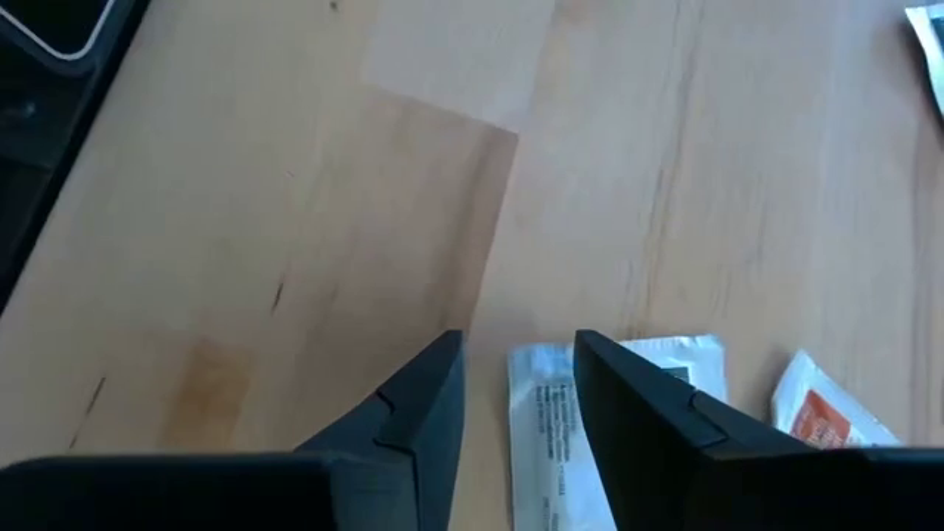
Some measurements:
Q1. how far the white packet at (558, 499) from gripper fingers
In cm, please. Leave out the unit.
A1. 3.8

